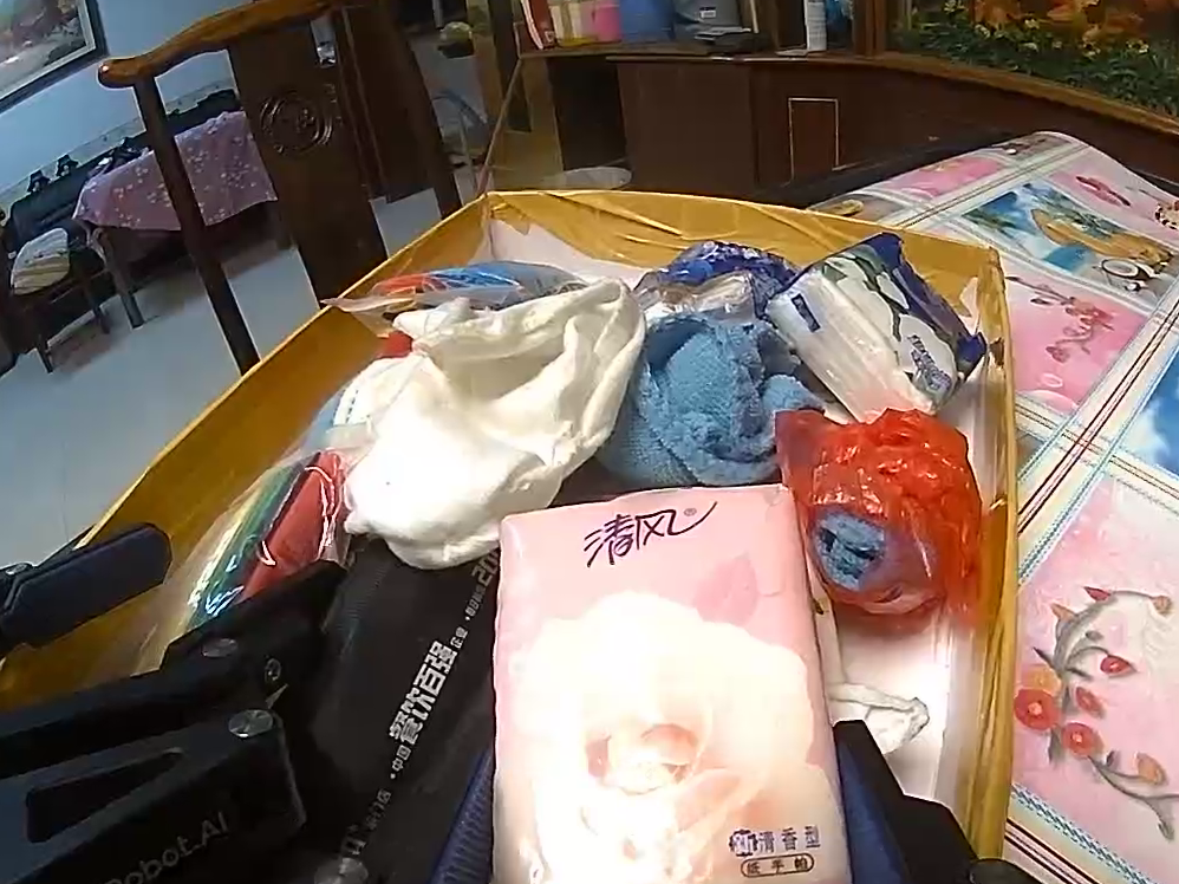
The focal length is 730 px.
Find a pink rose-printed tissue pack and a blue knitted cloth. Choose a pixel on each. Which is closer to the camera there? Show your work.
Pink rose-printed tissue pack: at (663, 734), depth ~ 10.4 cm
Blue knitted cloth: at (709, 388), depth ~ 16.9 cm
Depths: 10.4 < 16.9
Closer to the camera: pink rose-printed tissue pack
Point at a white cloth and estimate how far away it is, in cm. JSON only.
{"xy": [467, 430], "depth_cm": 15.6}
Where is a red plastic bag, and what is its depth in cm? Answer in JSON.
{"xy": [886, 494], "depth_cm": 15.2}
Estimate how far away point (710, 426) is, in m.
0.167
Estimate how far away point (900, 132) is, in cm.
123.2
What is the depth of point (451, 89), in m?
3.179
